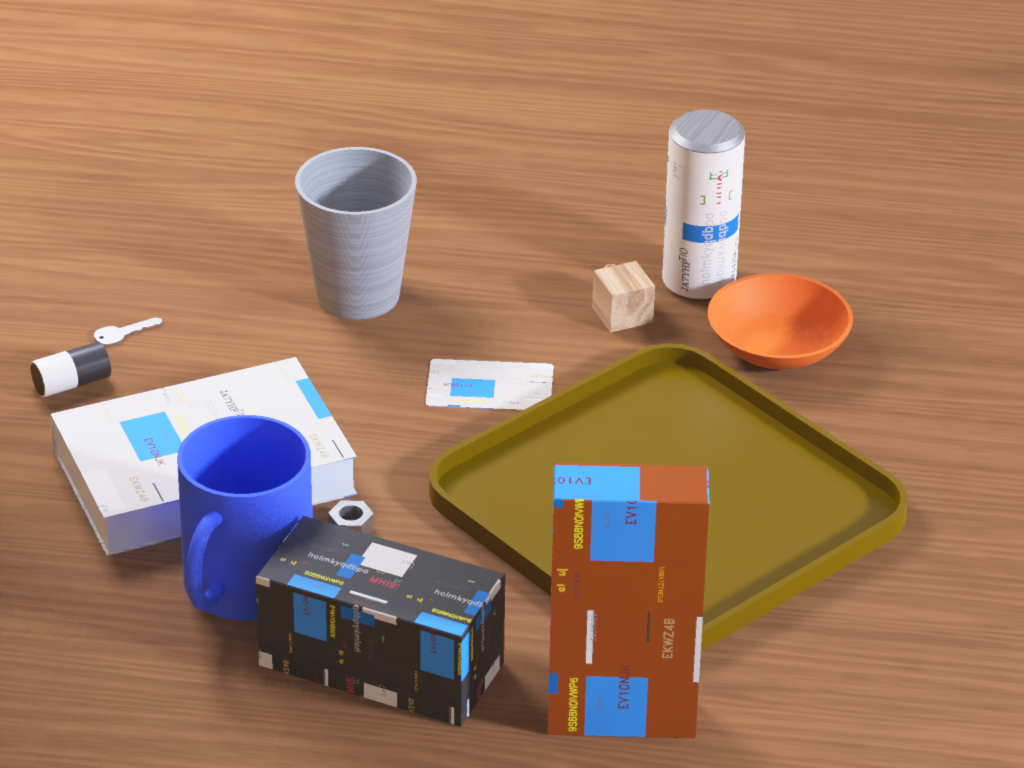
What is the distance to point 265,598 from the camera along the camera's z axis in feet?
7.313

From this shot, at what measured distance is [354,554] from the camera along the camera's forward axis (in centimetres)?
223.9

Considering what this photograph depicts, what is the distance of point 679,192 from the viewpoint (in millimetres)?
2536

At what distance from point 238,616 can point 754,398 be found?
1.348 ft

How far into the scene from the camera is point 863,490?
2411mm

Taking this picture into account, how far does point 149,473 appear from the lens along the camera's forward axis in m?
2.368

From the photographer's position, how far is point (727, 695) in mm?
2250

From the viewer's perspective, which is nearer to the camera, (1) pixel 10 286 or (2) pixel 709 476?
(2) pixel 709 476

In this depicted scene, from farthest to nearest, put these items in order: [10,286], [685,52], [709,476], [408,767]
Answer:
[685,52] → [10,286] → [709,476] → [408,767]

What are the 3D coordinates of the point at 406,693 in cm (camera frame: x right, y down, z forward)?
(-6.5, 19.1, 222.5)

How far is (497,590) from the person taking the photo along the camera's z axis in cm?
222.1

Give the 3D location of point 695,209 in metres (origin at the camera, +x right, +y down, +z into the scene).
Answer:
(0.129, -0.123, 2.536)

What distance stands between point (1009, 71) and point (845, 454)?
53.6cm

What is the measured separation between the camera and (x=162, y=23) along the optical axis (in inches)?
113.53

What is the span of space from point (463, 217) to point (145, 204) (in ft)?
0.777

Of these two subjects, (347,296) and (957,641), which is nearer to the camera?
(957,641)

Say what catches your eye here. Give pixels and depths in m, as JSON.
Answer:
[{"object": "box", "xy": [627, 599], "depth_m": 2.151}, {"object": "battery", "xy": [70, 369], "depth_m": 2.477}]

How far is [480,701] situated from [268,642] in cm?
13.8
